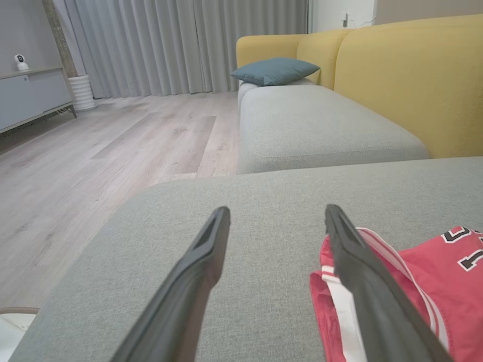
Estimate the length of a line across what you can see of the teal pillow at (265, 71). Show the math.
Real span ≈ 63.9 cm
Edges: (231, 73), (318, 69)
Span in pixels = √((318 − 231)² + (73 − 69)²) = 87 px
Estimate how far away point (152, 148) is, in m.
1.660
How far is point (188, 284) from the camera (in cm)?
6.9
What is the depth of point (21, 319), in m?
0.482
